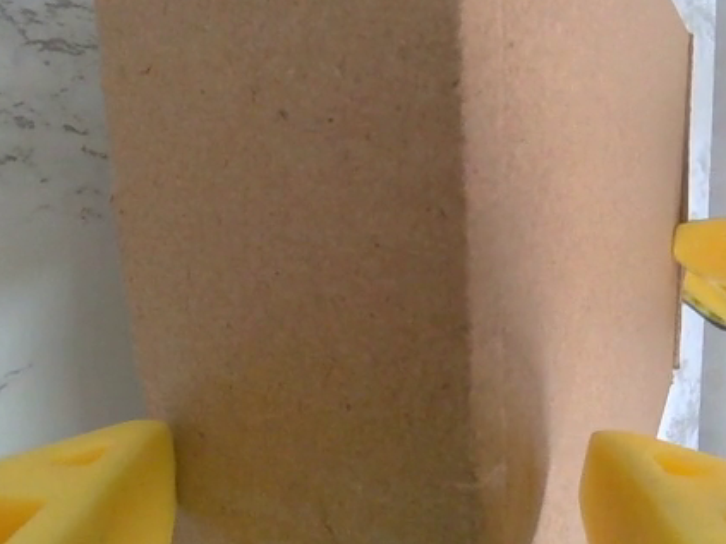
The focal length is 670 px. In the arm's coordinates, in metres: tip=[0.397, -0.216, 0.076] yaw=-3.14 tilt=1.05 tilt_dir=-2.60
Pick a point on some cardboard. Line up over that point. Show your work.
Cardboard: pixel (397, 62)
Spot straight below the gripper: (383, 462)
Offset right in the image ~ -0.016 m (measured parallel to the ground, though from here the point appears right of the landing spot)
Offset up in the image ~ 0.051 m
Image right, in the arm's axes = (cos(yaw), sin(yaw)) = (cos(-3.14), sin(-3.14)) = (-1.000, -0.002)
Image up, in the arm's axes = (-sin(yaw), cos(yaw)) = (0.002, -1.000)
Move = offset right * image right + offset up * image up = -0.016 * (-1.000, -0.002) + 0.051 * (0.002, -1.000) = (0.016, -0.051) m
Goal = tip + move = (0.397, -0.216) + (0.016, -0.051) = (0.413, -0.267) m
Length of the move = sqrt(0.016**2 + (-0.051)**2) = 0.053 m
Lined up before moving (within 0.02 m)? 0.053 >= 0.02, so no
